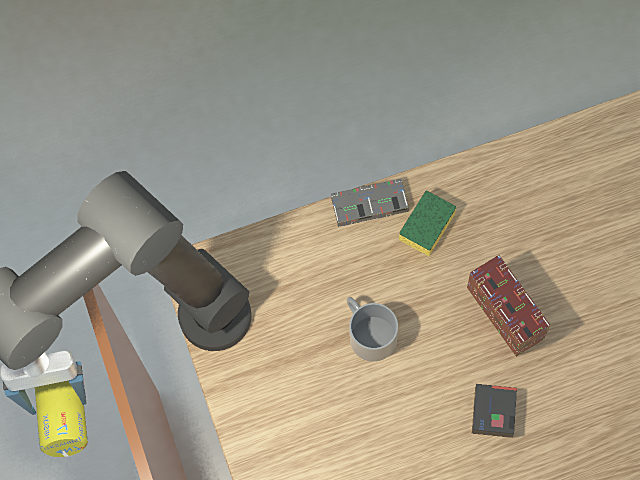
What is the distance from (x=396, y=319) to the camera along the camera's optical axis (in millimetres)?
2443

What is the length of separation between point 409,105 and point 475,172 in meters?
1.057

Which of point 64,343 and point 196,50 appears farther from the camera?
point 196,50

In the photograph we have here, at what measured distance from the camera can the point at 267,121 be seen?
3.651 meters

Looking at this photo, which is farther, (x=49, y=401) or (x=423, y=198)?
(x=423, y=198)

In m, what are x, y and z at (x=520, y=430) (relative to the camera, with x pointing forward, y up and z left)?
(2.442, -0.342, -0.360)

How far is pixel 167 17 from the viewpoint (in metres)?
3.776

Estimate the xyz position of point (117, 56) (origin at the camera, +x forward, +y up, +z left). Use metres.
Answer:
(3.737, 0.504, 0.556)

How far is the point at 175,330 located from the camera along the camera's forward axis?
3448mm

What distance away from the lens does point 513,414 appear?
2.422m

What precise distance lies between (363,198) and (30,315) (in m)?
0.843

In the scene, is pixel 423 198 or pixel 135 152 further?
pixel 135 152

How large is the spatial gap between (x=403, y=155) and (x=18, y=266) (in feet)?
3.435

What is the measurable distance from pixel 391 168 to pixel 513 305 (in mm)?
1205

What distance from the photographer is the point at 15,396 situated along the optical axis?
84.25 inches

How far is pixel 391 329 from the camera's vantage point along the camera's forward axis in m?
2.513

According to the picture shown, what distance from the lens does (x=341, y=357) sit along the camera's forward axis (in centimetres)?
250.1

